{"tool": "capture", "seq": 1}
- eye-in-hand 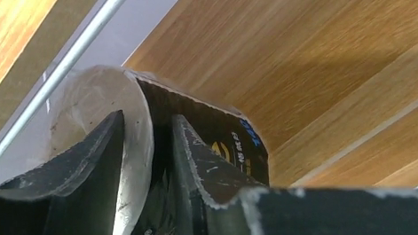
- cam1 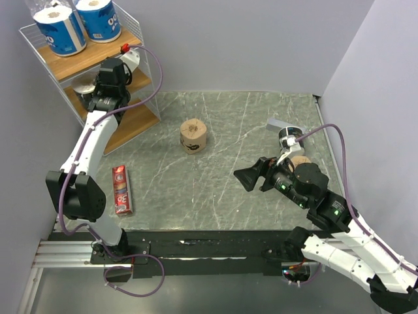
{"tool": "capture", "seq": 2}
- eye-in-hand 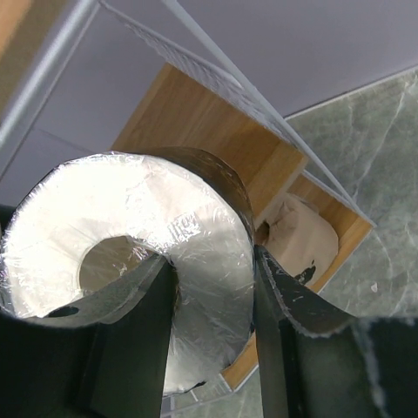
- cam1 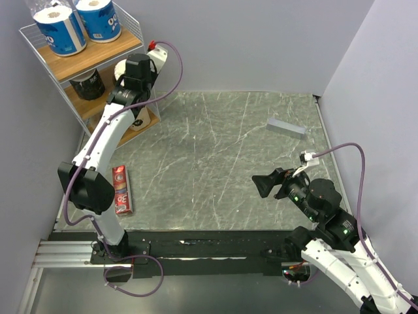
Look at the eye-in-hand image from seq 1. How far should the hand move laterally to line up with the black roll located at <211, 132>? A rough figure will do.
Relative to the jaws, the side-to-side position of the black roll located at <211, 132> is 3 cm to the right.
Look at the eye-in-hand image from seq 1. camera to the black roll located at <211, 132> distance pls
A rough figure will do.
Looking through the camera, the black roll located at <211, 132> is about 17 cm away.
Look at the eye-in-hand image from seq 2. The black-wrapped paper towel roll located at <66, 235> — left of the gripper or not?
Yes.
